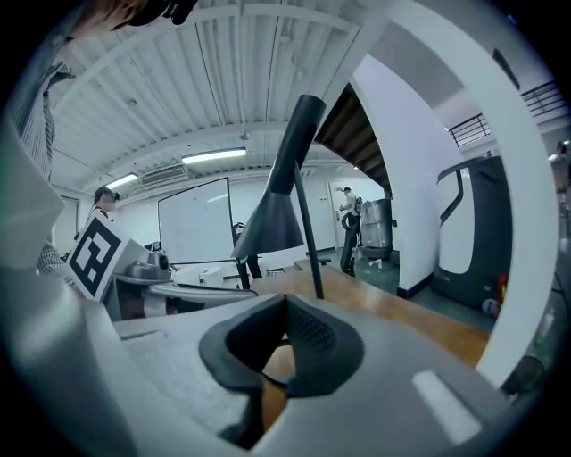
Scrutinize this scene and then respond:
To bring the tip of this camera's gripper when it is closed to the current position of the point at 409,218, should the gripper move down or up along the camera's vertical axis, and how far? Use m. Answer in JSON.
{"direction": "up", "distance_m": 0.130}

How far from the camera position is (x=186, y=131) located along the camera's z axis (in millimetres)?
1728

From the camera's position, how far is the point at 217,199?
140.6 cm

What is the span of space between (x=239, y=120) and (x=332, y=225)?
3560mm

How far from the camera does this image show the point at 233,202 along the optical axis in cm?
351.5

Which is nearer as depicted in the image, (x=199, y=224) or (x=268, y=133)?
(x=199, y=224)

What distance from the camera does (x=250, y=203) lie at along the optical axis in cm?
359.2

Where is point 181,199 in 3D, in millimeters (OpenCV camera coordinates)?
(-1329, -354, 1443)

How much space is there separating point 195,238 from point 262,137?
2269 mm

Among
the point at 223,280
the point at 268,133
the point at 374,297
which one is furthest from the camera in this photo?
the point at 223,280

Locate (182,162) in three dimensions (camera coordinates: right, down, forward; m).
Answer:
(-2.342, -1.474, 2.423)

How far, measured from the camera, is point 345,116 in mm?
1753

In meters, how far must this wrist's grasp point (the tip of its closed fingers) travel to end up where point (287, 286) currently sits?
0.73

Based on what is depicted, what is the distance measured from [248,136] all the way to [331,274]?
7.068 ft

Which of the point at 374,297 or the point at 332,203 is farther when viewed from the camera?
the point at 332,203

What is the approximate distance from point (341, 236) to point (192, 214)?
3962mm

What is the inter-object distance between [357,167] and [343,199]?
161.7cm

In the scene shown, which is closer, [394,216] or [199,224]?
[199,224]

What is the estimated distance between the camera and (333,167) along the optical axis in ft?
13.27

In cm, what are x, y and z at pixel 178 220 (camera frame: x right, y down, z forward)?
(-135.9, -8.2, 144.3)

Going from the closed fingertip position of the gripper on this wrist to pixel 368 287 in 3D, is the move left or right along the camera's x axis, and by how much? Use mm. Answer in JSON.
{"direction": "right", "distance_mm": 405}

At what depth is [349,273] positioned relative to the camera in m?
1.13

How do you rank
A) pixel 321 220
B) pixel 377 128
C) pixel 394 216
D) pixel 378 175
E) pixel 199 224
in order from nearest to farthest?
pixel 377 128 < pixel 199 224 < pixel 394 216 < pixel 378 175 < pixel 321 220

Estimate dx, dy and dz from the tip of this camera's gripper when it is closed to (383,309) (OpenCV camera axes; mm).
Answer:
(360, 246, 279)

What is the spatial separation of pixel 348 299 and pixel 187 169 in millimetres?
3874

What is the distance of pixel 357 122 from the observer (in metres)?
1.78

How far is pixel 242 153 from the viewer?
2.23 meters
